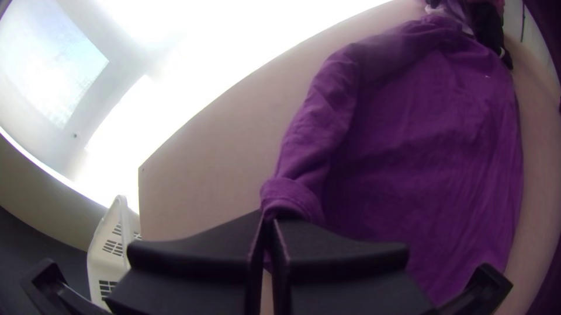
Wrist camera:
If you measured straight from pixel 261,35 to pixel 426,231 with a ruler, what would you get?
~0.60 m
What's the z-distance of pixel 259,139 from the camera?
~0.32 m
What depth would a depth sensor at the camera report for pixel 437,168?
~0.17 m
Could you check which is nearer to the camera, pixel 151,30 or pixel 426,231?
pixel 426,231
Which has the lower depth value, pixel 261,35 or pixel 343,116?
pixel 343,116
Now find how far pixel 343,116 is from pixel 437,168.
~0.13 m
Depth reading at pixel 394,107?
~0.23 m
